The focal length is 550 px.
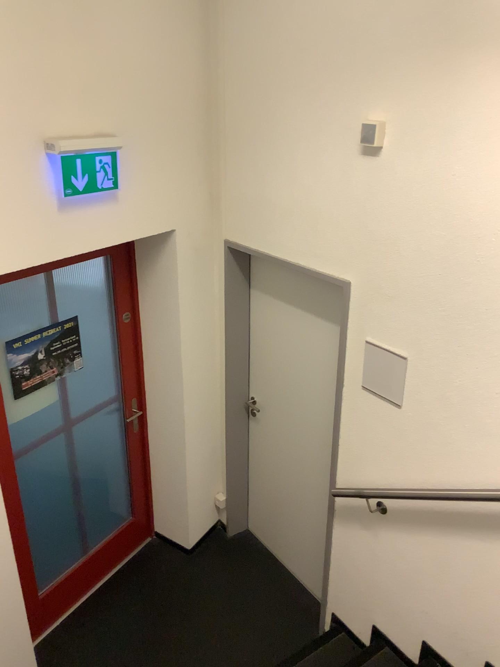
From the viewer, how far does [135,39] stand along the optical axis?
91.4 inches

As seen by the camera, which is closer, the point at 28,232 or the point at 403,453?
the point at 28,232

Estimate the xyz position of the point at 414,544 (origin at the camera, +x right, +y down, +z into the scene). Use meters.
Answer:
(0.69, 0.91, 2.30)

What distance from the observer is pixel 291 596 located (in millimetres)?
3225

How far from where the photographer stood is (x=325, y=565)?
2816 millimetres

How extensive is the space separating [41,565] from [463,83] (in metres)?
3.05

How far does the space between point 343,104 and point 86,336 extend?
2.03m

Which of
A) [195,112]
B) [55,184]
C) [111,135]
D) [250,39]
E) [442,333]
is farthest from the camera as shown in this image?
[195,112]

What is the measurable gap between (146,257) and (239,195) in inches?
24.8

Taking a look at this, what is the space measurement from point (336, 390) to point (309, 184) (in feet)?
3.22

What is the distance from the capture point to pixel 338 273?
7.66 ft

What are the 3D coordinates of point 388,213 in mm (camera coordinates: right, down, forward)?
(517, -418, 2057)

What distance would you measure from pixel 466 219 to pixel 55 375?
6.54 feet

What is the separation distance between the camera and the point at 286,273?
9.39 feet

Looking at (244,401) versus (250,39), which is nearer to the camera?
(250,39)

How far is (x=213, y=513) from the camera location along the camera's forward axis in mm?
3764

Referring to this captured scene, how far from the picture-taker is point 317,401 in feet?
9.39

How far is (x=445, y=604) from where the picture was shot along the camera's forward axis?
2.21 m

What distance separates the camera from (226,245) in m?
3.08

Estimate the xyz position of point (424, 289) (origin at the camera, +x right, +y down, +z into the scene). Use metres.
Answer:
(0.63, -0.13, 1.98)

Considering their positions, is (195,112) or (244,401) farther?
(244,401)

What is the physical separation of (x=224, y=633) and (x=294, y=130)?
2604mm

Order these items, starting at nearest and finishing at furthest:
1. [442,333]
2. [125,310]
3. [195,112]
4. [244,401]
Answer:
[442,333], [195,112], [125,310], [244,401]
